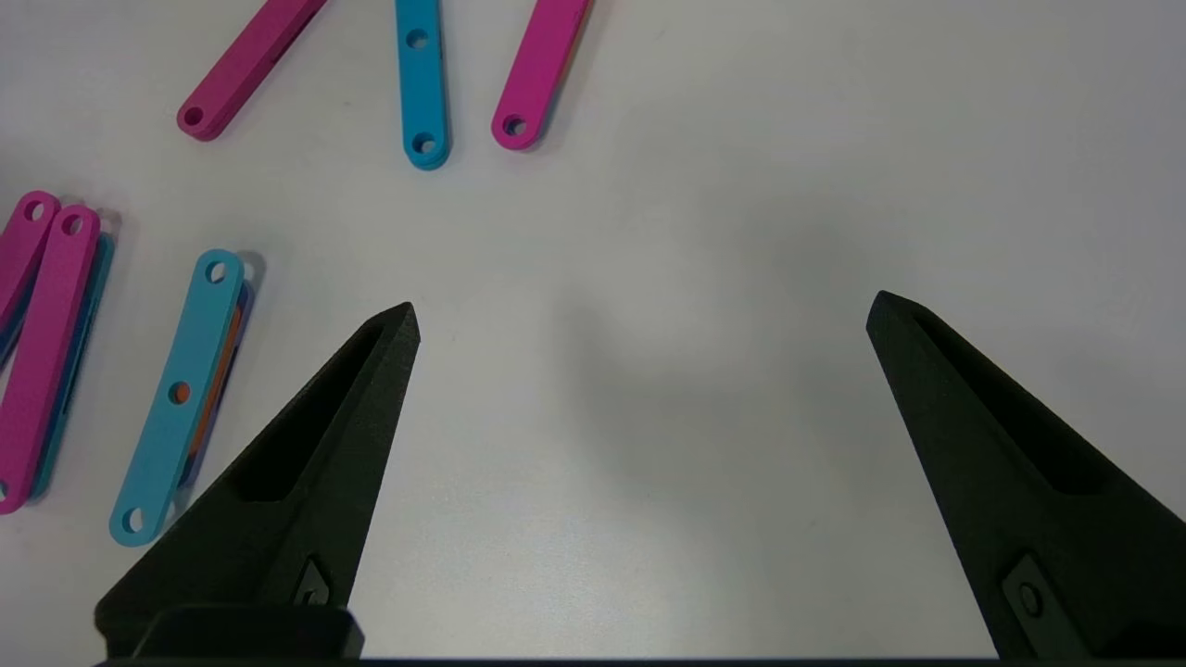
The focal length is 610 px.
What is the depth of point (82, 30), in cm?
29.1
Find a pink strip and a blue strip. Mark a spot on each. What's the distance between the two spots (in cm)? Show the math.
Pink strip: at (545, 63), depth ≈ 24.3 cm
Blue strip: at (422, 47), depth ≈ 25.7 cm
Gap across the image ≈ 5.6 cm
Depth gap = 25.7 - 24.3 = 1.4 cm
Distance = sqrt(gap across the image^2 + depth gap^2) = sqrt(5.6^2 + 1.4^2) = 5.8 cm
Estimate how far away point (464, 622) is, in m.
0.217
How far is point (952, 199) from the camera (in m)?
0.227
